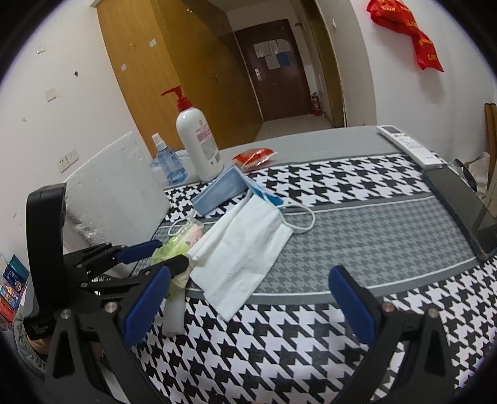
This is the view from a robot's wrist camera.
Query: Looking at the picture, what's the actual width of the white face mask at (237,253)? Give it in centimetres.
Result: 7.4 cm
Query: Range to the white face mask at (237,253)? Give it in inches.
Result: 6.7 in
